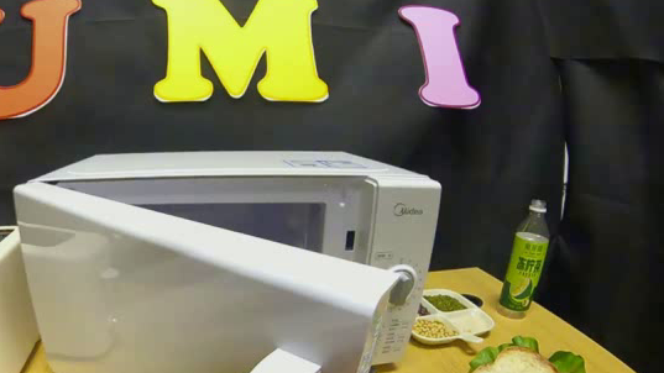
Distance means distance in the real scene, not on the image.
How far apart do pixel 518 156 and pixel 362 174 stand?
0.678 meters

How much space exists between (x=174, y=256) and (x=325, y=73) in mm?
720

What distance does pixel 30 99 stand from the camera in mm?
550

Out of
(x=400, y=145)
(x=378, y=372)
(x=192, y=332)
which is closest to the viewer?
(x=192, y=332)

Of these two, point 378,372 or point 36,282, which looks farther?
point 378,372

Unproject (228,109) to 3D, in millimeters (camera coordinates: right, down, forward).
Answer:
(-191, -172, 734)

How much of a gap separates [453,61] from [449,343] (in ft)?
2.293

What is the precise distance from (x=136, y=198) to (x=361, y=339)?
25.6 centimetres

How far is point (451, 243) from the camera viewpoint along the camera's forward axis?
2.935ft

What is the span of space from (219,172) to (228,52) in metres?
0.500

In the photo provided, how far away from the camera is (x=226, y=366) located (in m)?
0.152

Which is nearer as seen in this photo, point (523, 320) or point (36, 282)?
point (36, 282)

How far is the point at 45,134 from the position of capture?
0.569 meters

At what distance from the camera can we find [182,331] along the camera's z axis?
6.43 inches

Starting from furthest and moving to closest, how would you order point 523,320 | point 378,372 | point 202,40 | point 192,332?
point 202,40 → point 523,320 → point 378,372 → point 192,332

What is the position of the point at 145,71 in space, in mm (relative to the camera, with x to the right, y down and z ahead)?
(-331, -261, 661)

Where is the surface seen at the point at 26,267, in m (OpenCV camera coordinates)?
(-0.264, 0.077, 0.263)

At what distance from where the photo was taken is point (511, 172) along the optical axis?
0.896 meters

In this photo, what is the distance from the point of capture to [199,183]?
0.325 m

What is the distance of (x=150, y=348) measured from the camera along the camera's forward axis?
0.587 feet

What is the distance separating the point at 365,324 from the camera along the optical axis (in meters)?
0.124

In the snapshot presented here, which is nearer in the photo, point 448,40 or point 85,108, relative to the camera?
point 85,108

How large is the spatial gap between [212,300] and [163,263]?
33 millimetres
